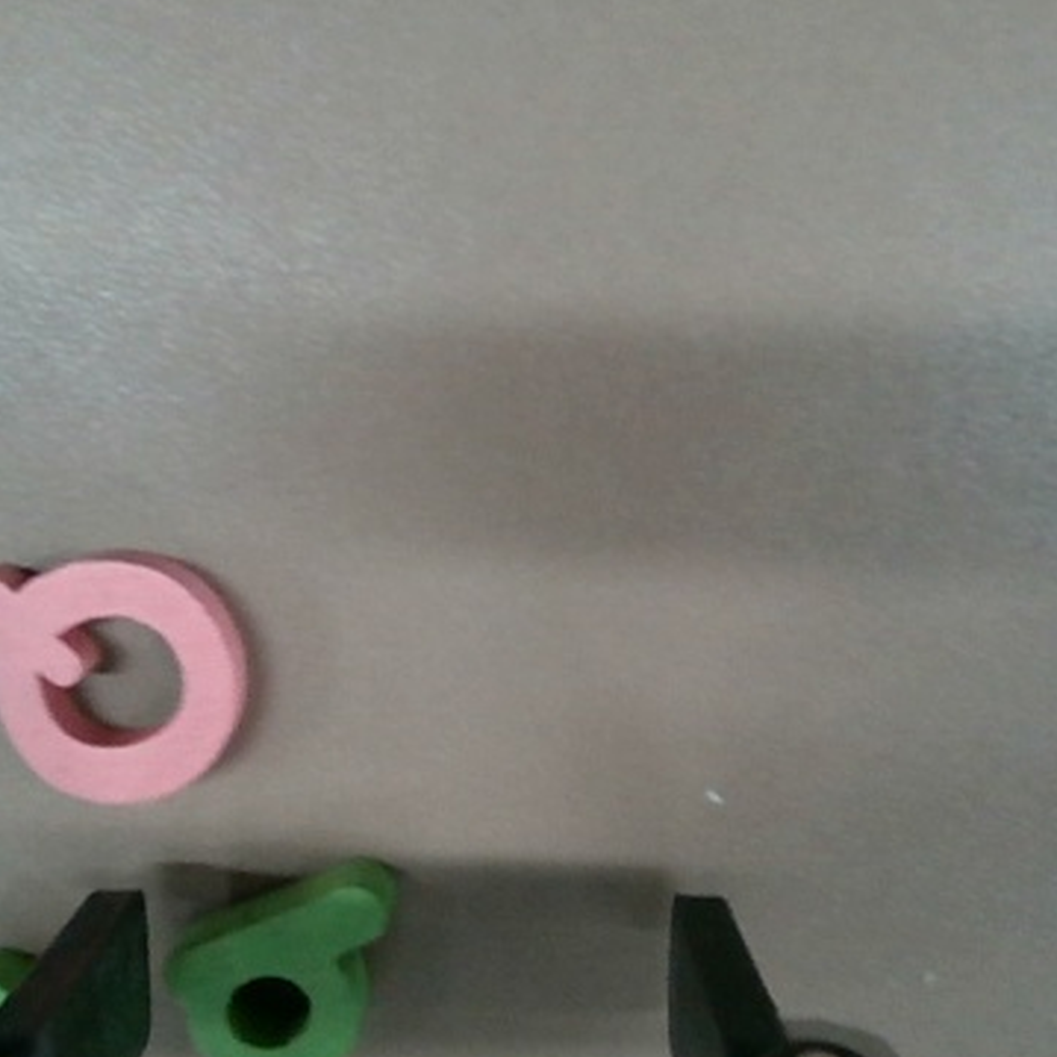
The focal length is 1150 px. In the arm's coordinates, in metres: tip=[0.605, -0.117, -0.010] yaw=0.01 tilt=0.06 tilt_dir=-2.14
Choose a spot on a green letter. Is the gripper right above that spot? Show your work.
Green letter: pixel (281, 976)
Where the gripper would land: (405, 979)
Offset right in the image ≈ -0.016 m
Offset up in the image ≈ 0.006 m
Image right, in the arm's axes = (cos(yaw), sin(yaw)) = (cos(0.01), sin(0.01)) = (1.000, 0.010)
Image up, in the arm's axes = (-sin(yaw), cos(yaw)) = (-0.010, 1.000)
Move = offset right * image right + offset up * image up = -0.016 * (1.000, 0.010) + 0.006 * (-0.010, 1.000) = (-0.016, 0.006) m
Goal = tip + move = (0.605, -0.117) + (-0.016, 0.006) = (0.589, -0.111) m
Length of the move = sqrt((-0.016)^2 + 0.006^2) = 0.017 m
Lined up (within 0.02 m)? 0.017 < 0.02, so yes
